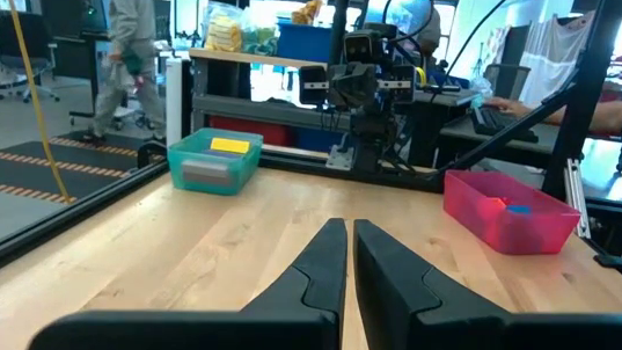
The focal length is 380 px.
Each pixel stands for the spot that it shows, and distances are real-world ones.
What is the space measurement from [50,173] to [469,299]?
3.346m

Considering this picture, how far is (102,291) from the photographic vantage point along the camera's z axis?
0.364 meters

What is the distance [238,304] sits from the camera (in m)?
0.368

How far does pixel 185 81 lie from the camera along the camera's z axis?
263.7 centimetres

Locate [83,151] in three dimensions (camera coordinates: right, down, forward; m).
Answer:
(-2.035, -0.213, 3.358)

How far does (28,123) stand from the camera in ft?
13.035

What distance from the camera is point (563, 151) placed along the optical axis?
2.275 ft

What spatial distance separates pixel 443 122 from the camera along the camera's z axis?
1.080 metres

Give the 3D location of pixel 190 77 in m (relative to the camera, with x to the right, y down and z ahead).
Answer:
(-0.846, -0.688, 2.642)

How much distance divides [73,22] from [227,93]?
2.837m

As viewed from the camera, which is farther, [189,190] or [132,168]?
[132,168]

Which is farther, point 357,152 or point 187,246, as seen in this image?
point 357,152

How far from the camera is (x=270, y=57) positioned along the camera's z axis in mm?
2312

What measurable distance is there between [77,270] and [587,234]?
74.3cm

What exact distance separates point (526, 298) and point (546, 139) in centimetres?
70.1

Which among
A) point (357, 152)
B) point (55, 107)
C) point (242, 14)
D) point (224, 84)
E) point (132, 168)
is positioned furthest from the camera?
point (55, 107)

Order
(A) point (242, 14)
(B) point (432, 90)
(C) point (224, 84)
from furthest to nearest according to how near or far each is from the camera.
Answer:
(C) point (224, 84)
(A) point (242, 14)
(B) point (432, 90)

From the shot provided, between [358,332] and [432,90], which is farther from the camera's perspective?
[432,90]

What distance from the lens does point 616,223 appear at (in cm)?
70.8

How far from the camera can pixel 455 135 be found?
41.81 inches

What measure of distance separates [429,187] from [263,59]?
1810 millimetres

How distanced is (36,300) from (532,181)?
3.131 ft

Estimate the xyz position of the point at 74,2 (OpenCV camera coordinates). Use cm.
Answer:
(-263.4, -191.9, 417.0)
